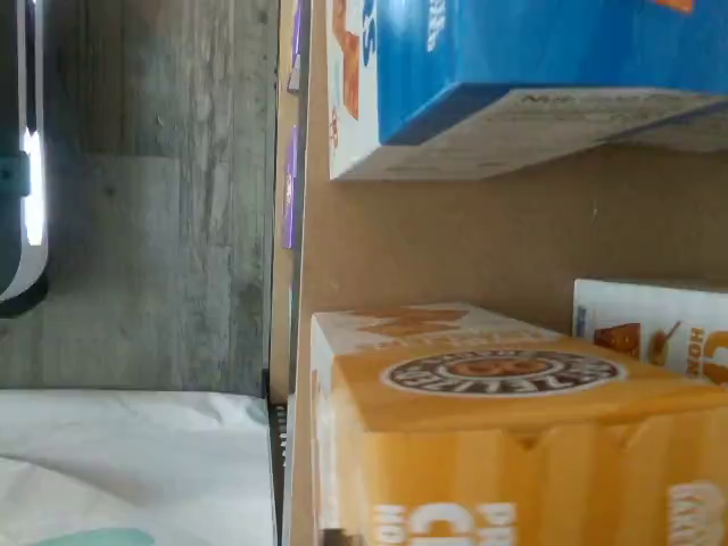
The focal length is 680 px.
farther one between the spot at pixel <333, 323> and the spot at pixel <130, 258>: spot at pixel <130, 258>
distance the spot at pixel <333, 323> to the spot at pixel <544, 57> (cm): 17.7
more distant of the spot at pixel <588, 204> / the spot at pixel <200, 248>: spot at pixel <200, 248>
depth reading for the spot at pixel <234, 65> (cm): 102.2
